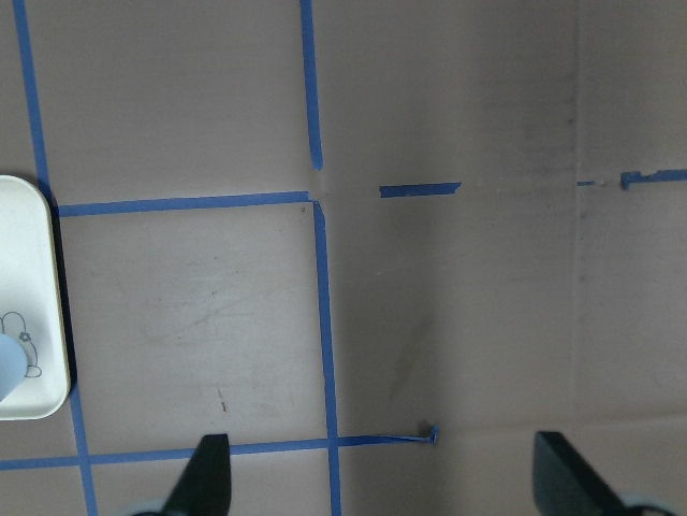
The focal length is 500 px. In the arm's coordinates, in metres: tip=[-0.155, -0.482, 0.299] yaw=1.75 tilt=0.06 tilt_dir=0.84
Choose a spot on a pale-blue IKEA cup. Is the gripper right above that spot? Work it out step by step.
Pale-blue IKEA cup: pixel (13, 355)
Where the gripper would land: (347, 272)
Offset right in the picture ≈ -0.302 m
Offset up in the picture ≈ -0.068 m
Picture right, in the arm's axes = (cos(yaw), sin(yaw)) = (cos(1.75), sin(1.75)) = (-0.178, 0.984)
Picture up, in the arm's axes = (-sin(yaw), cos(yaw)) = (-0.984, -0.178)
Move = offset right · picture right + offset up · picture up = -0.302 · (-0.178, 0.984) + (-0.068) · (-0.984, -0.178) = (0.121, -0.285) m
Goal = tip + move = (-0.155, -0.482) + (0.121, -0.285) = (-0.034, -0.767) m
Length of the move = √(0.121² + (-0.285)²) = 0.310 m
Lined up (within 0.02 m)? 0.310 ≥ 0.02, so no
